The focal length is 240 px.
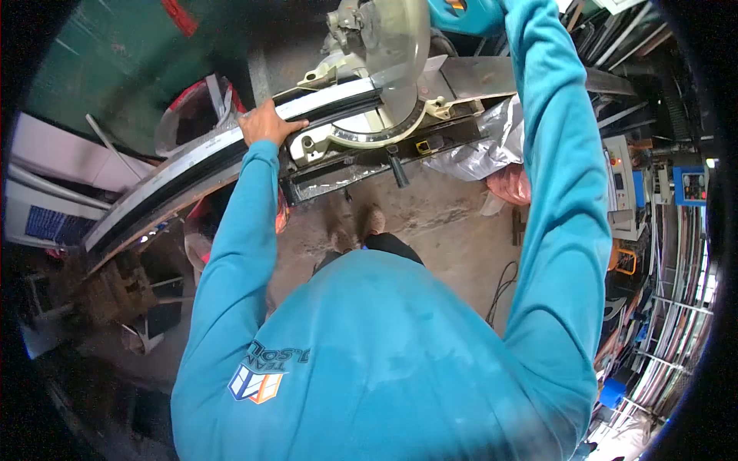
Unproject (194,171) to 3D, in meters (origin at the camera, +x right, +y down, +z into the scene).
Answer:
(-0.441, -0.129, 0.483)

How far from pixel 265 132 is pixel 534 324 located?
0.526 metres

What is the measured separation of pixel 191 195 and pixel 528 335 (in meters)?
0.720

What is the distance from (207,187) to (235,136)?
6.31 inches

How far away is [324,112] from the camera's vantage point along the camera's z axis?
1.629 ft

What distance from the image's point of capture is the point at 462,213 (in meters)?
1.405

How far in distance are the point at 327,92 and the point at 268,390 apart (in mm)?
537

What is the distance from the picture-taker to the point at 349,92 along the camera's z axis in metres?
0.470

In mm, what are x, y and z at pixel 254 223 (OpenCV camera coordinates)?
(-169, 3, 334)

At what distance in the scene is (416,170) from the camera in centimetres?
140.8

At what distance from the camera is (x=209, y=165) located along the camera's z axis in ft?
1.609

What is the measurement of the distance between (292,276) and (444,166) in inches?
44.88

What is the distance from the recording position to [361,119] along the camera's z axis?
539mm

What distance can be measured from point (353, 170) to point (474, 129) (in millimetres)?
429

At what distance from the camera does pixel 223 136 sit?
17.25 inches

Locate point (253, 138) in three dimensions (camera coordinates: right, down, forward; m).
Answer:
(-0.226, -0.168, 0.421)

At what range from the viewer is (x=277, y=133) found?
435 mm

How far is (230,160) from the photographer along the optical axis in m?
0.496
